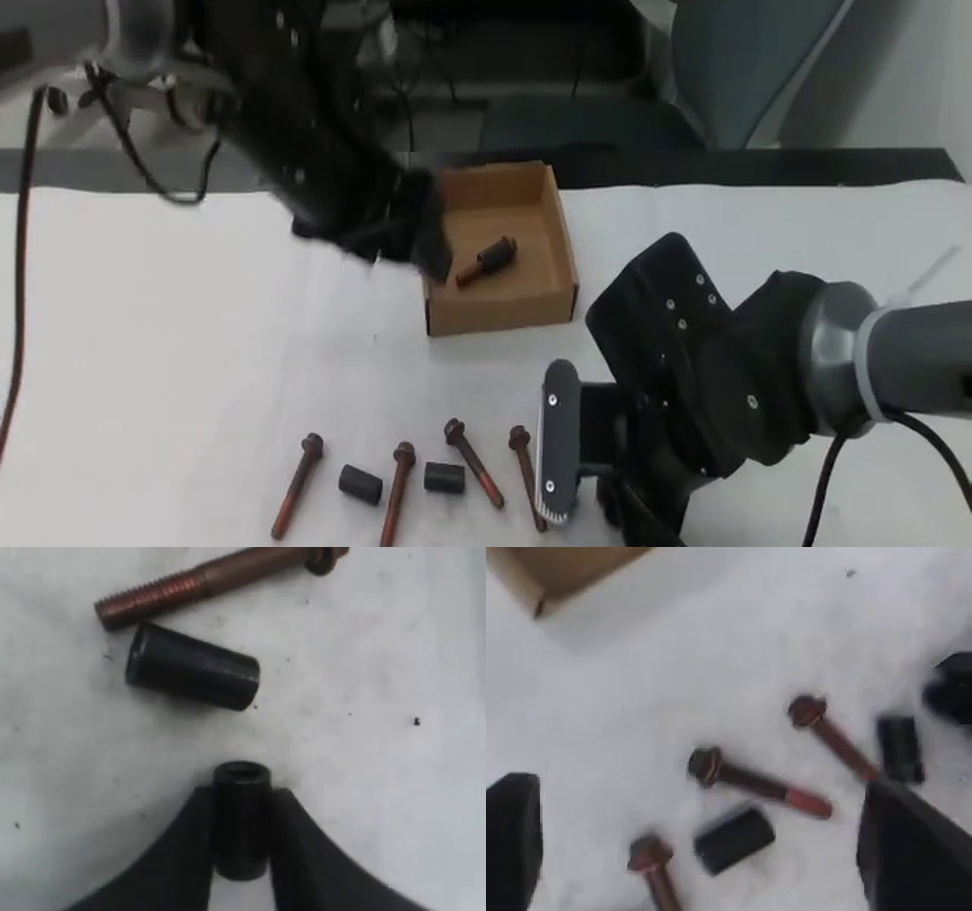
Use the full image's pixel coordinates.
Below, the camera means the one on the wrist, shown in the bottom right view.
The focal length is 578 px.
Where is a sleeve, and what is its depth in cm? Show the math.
Location: (734, 838)
Edges: (698, 857), (767, 818)
Apparent span = √((767 − 698)² + (857 − 818)²) = 79 px
Physical span ≈ 3.5 cm
Depth = focal length × physical span ÷ apparent span = 578 × 3.5 ÷ 79 = 25.6 cm
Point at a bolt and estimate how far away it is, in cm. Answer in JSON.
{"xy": [761, 783], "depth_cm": 26.2}
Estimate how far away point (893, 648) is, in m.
0.305
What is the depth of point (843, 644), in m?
0.296
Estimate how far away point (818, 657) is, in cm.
29.1
